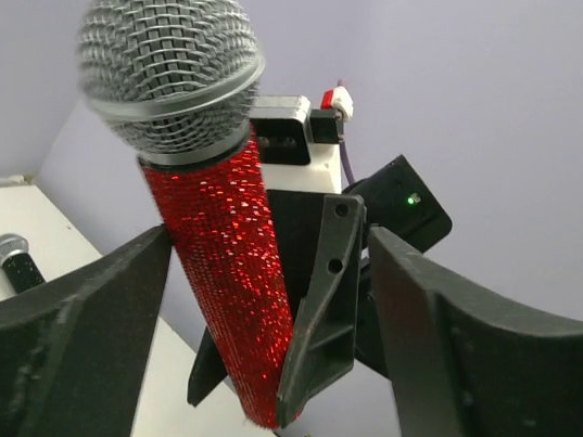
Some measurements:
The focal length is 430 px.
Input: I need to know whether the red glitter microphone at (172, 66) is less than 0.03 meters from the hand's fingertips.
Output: No.
